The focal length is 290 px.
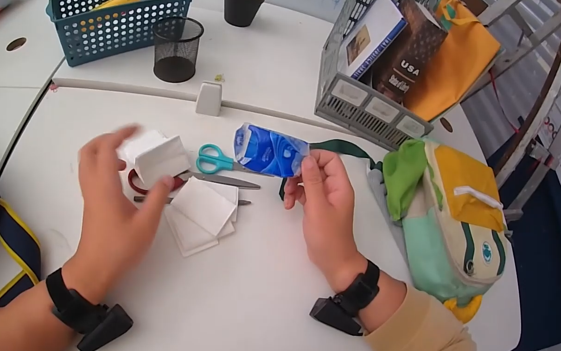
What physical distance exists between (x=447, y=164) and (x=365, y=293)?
29.1cm

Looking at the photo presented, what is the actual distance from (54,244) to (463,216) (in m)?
0.63

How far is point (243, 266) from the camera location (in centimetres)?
35.6

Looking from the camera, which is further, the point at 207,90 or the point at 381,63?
the point at 381,63

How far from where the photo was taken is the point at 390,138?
0.57 metres

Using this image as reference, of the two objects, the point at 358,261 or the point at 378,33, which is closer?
the point at 358,261

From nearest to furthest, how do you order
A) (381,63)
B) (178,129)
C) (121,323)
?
(121,323)
(178,129)
(381,63)

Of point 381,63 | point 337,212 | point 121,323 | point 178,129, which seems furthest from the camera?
point 381,63

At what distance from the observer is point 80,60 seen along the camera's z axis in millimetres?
426

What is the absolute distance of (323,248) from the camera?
335 mm

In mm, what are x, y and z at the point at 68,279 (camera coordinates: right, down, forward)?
(-201, 103, 205)

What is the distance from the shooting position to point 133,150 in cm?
37.5

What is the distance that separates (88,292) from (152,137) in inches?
10.43

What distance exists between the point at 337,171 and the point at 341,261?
4.42 inches

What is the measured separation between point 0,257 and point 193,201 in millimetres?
297

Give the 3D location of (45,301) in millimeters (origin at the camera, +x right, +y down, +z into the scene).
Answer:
(-216, 121, 179)

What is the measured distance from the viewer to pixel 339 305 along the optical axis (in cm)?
33.9

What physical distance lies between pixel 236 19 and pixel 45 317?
71.9cm

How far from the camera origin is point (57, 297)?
0.19 meters

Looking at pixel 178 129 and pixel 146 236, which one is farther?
pixel 178 129

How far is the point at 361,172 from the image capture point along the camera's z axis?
0.52 meters

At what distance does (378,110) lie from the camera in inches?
20.58

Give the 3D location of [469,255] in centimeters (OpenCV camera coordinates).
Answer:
(32.1, 12.3, 38.1)
